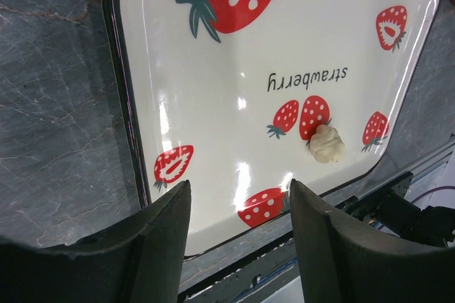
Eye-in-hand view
the dough grip opening: 0.04 m
the dough depth value: 0.30 m
